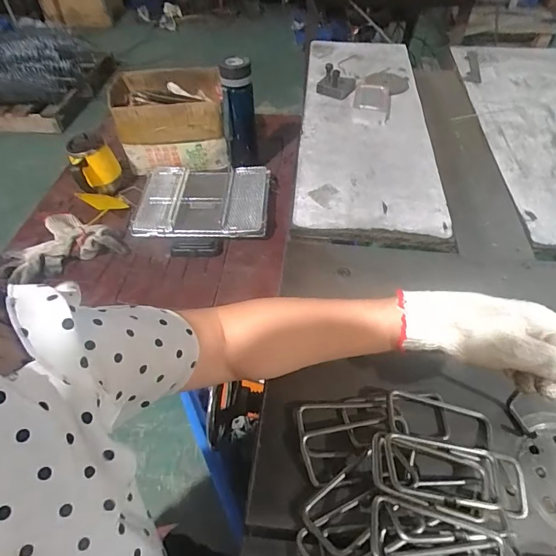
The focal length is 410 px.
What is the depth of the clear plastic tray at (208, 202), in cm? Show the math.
Endpoints: (137, 205), (269, 205)
True size ≈ 32.0 cm
Size in pixels = 269 - 137 = 132 px
Distance from the camera = focal length * true size / size in pixels = 410 * 32.0 / 132 = 99.4 cm
